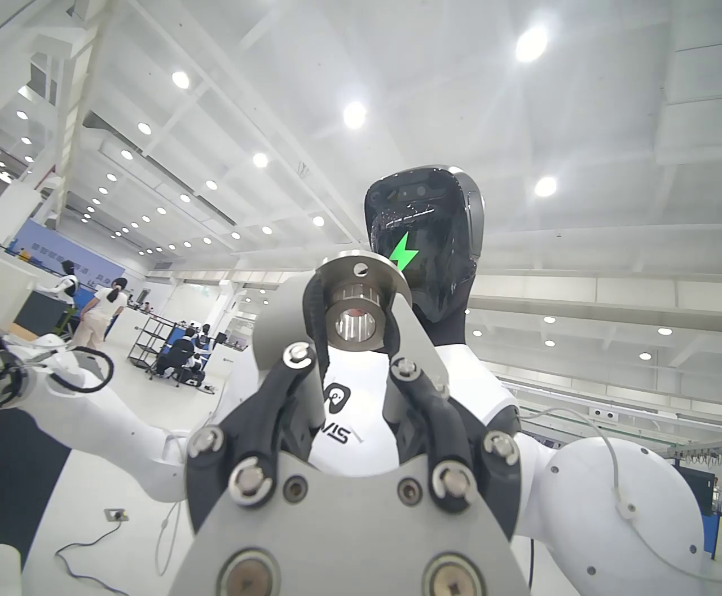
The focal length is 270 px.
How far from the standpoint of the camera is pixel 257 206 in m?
6.429

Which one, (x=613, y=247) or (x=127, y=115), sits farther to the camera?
(x=127, y=115)

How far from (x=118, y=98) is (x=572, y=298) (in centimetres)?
981.9

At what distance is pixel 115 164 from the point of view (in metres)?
5.994

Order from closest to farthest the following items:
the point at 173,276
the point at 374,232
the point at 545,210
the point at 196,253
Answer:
the point at 374,232, the point at 545,210, the point at 173,276, the point at 196,253

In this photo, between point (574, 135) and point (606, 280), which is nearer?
point (574, 135)

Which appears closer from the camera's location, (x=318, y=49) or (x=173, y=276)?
(x=318, y=49)

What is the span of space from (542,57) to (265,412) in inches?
184.10

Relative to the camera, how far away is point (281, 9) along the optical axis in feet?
10.523

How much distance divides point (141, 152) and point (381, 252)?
26.311 feet

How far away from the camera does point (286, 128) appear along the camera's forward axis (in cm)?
455.9

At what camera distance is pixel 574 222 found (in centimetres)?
446.6

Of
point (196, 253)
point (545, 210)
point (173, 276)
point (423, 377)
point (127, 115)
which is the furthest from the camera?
point (196, 253)

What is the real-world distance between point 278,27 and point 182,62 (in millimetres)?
1846

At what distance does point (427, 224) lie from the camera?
1.183 ft

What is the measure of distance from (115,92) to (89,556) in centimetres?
706.4

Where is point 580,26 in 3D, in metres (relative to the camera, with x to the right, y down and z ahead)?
(2.500, -3.008, 2.533)

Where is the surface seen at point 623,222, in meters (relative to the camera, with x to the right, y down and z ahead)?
(4.448, -1.292, 4.117)

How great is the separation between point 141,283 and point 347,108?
21.962ft

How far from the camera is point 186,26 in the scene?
354.0cm

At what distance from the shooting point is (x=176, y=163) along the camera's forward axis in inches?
231.19

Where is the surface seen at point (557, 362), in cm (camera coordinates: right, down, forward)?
(511.7, 151.2, 652.0)

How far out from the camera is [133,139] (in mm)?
5395
